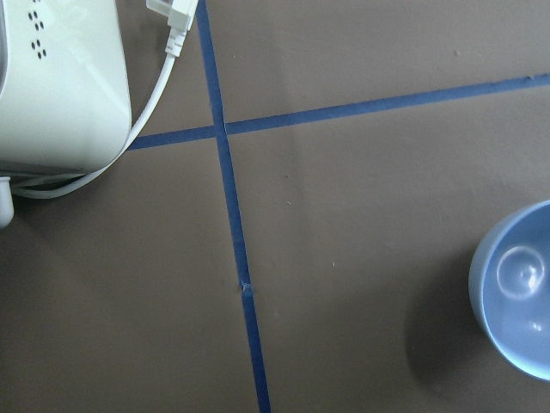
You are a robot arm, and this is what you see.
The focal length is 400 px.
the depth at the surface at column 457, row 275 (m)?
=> It's 0.342 m away.
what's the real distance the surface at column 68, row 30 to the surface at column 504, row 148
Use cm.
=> Close to 33.3 cm.
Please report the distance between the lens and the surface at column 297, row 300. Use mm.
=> 339 mm.
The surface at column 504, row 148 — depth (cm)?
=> Roughly 33.8 cm from the viewpoint.
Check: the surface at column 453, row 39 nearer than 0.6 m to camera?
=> yes
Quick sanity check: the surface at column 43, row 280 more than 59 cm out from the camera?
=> no
